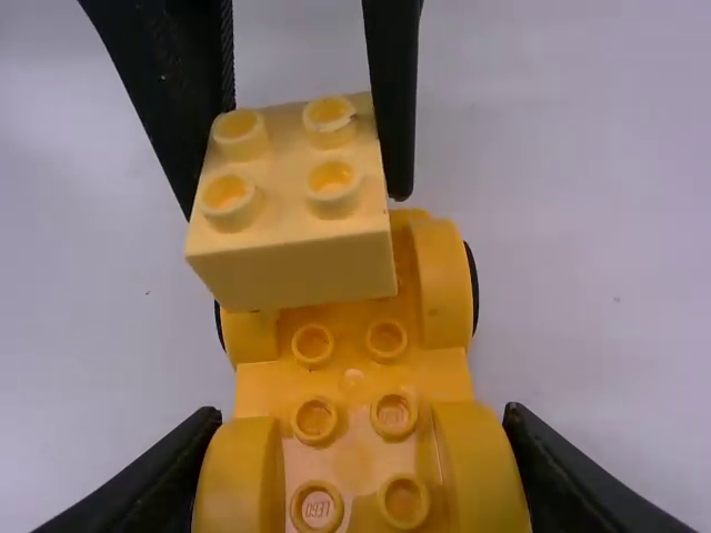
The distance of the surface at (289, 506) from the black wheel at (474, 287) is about 6 centimeters.
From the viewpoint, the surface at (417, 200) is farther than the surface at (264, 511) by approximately 7 centimeters.
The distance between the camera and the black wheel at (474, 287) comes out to 10 centimeters.
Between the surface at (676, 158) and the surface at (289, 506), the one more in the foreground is the surface at (289, 506).
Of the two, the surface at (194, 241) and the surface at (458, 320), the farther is the surface at (458, 320).
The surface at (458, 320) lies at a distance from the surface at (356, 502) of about 4 centimeters.
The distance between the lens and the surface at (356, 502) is 8 centimeters.
